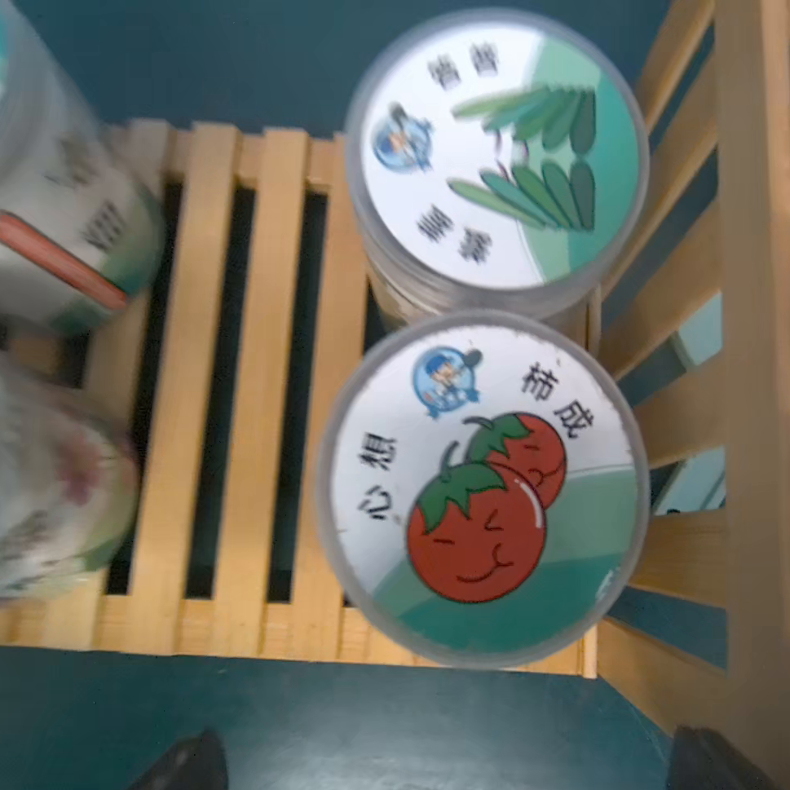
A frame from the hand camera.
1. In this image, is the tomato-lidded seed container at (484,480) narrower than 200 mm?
Yes.
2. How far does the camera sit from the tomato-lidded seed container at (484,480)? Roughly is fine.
137 mm.
